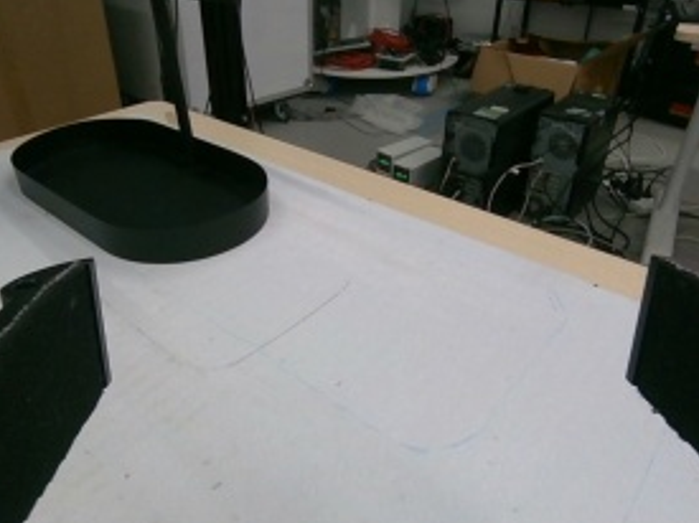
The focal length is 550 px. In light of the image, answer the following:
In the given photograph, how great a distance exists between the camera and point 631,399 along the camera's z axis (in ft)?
1.021

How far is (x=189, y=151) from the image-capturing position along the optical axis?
541mm

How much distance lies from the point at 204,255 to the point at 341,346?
143 millimetres

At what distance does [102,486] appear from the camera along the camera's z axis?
0.832ft

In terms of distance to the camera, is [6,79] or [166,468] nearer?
[166,468]

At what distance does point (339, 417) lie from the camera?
0.294 meters

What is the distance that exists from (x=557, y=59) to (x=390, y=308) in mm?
2353

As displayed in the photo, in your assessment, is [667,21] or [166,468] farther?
[667,21]

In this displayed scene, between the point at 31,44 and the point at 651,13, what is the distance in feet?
8.408

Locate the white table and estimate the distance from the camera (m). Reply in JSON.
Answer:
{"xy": [380, 371], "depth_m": 0.323}

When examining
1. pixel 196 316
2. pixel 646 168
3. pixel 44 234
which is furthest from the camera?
pixel 646 168

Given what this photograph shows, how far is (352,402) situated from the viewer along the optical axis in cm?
30.3

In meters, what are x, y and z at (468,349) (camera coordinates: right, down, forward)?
(0.071, 0.053, 0.342)

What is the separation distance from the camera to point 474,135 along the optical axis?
5.246 ft

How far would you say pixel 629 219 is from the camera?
1.815m

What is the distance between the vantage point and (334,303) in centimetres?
37.7

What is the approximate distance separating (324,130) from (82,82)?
1027mm

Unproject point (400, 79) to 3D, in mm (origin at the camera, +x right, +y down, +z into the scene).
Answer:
(264, -968, 2958)
